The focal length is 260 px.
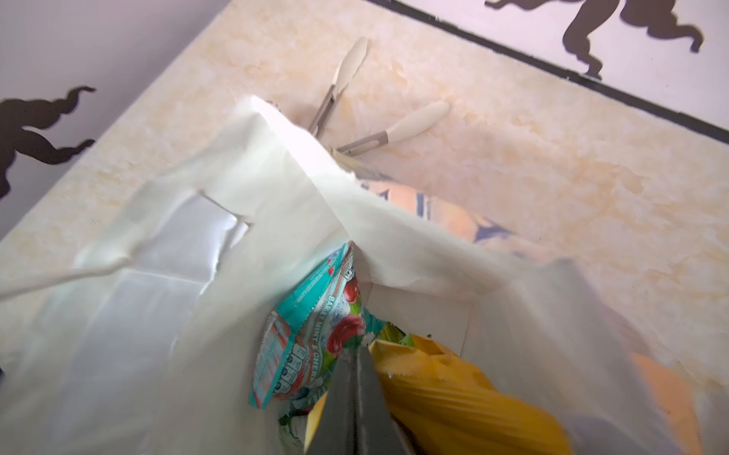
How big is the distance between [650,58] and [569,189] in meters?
0.202

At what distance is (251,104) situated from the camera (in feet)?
0.315

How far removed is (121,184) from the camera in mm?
374

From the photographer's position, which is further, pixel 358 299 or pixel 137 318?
pixel 358 299

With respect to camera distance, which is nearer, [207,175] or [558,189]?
[207,175]

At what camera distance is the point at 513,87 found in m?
0.362

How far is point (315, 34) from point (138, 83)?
13.36 inches

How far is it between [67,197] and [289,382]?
0.445 m

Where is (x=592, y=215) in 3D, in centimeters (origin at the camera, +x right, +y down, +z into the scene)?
(28.1, 0.0, 30.0)

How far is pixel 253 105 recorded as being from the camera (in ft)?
0.317

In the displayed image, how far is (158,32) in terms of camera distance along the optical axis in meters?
0.459

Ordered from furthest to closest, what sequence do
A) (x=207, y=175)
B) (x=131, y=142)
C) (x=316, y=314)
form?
1. (x=131, y=142)
2. (x=316, y=314)
3. (x=207, y=175)

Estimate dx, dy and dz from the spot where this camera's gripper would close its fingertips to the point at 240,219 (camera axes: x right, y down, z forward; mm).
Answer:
(-57, -49, 37)

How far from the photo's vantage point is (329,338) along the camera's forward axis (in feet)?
0.685

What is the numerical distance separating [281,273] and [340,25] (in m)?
0.419

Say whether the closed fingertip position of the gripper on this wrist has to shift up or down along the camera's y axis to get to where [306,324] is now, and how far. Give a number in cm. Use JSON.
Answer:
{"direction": "down", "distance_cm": 2.9}

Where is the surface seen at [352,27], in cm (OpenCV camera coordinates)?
(-0.3, -29.4, 42.6)

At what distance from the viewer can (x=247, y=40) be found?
1.442 ft

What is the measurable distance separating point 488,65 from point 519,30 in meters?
0.075

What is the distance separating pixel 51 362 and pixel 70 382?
11mm

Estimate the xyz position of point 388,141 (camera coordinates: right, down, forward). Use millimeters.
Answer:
(47, -93, 343)

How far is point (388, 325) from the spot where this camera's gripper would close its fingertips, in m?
0.190

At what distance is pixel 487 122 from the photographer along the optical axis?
0.350m

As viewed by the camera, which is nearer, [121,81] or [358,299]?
[358,299]

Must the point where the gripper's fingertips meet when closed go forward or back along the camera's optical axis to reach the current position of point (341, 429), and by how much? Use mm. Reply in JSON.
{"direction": "back", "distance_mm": 35}

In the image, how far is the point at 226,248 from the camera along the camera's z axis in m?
0.132

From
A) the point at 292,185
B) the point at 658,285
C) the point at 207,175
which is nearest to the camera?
the point at 207,175
